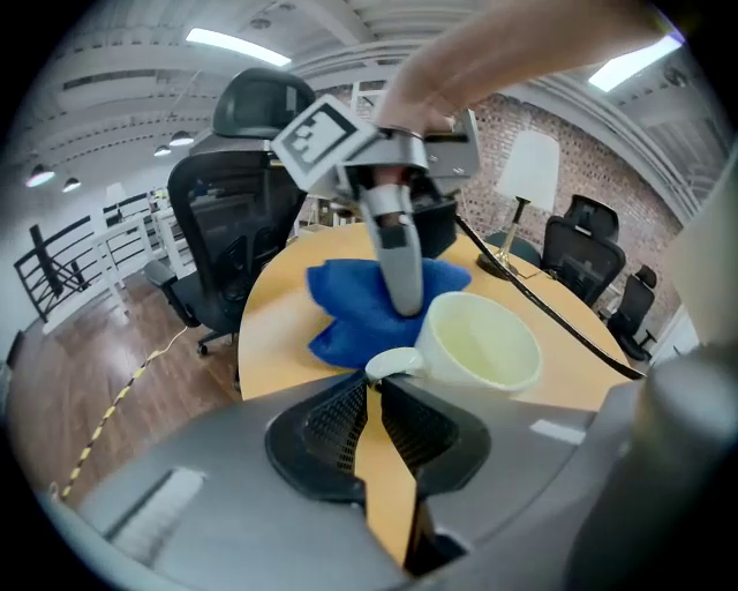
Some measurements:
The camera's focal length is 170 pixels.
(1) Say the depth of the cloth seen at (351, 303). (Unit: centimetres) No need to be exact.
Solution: About 14 cm.
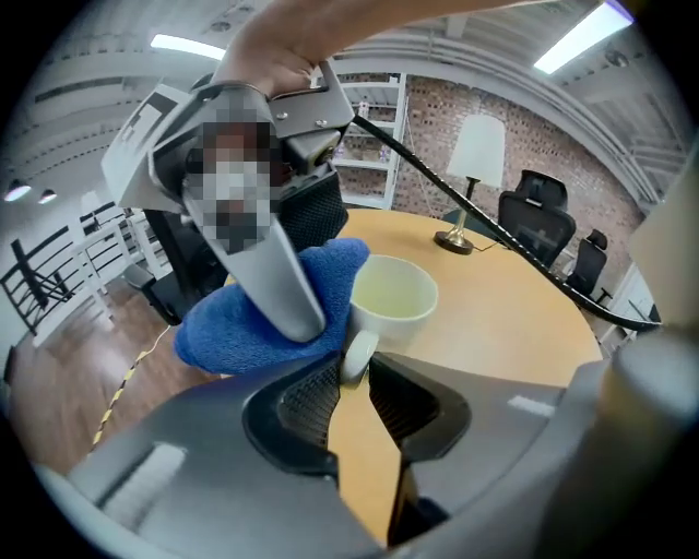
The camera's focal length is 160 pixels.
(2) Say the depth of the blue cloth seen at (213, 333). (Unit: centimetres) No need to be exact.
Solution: About 9 cm.
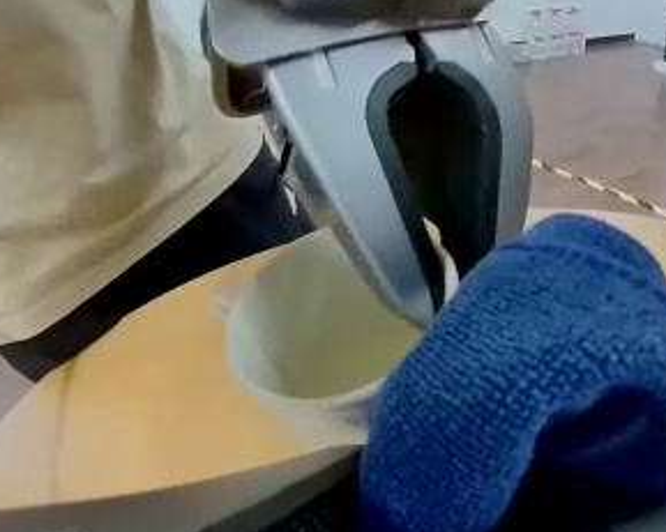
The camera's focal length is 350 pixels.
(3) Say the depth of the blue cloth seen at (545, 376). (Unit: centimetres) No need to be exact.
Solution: About 6 cm.
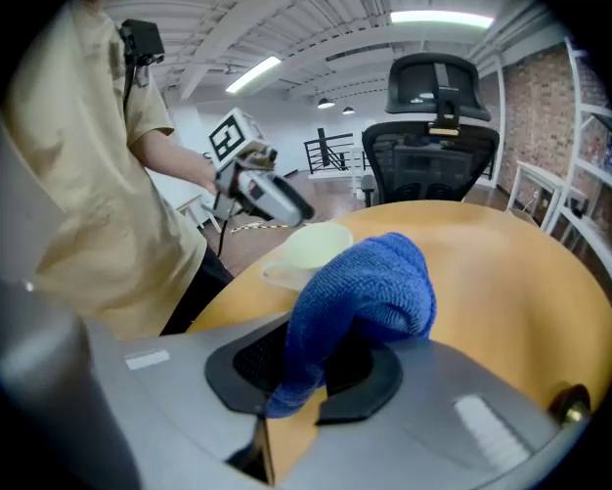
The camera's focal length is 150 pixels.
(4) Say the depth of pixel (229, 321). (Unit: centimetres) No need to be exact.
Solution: About 22 cm.
